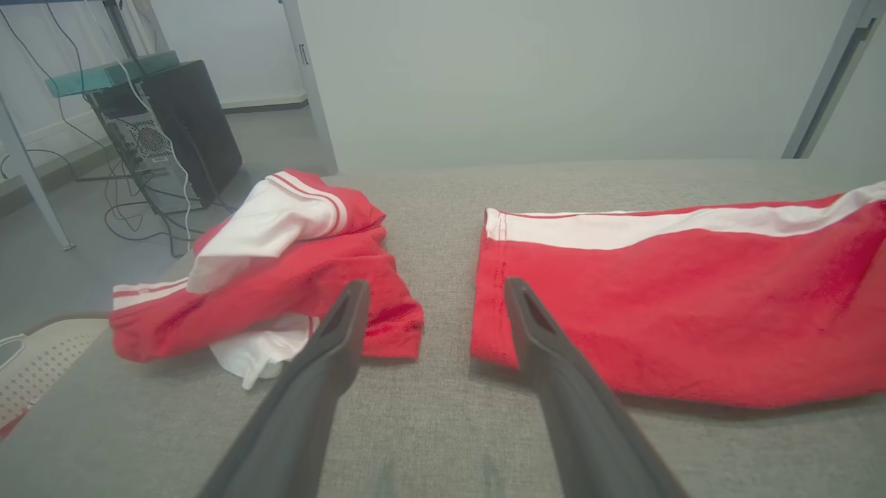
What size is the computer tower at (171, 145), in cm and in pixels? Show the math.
Actual size ≈ 43.1 cm
Edges: (144, 77), (195, 206)
Size in pixels = √((195 - 144)² + (206 - 77)²) = 139 px
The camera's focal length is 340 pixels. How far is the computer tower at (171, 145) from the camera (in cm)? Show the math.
Distance from the camera = focal length · actual size / size in pixels = 340 · 43.1 / 139 = 105.4 cm
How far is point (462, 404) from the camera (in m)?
0.181
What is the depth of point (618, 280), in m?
0.215
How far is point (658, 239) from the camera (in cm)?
23.7
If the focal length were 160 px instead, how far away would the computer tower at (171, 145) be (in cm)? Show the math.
Distance from the camera = focal length · actual size / size in pixels = 160 · 43.1 / 139 = 49.6 cm
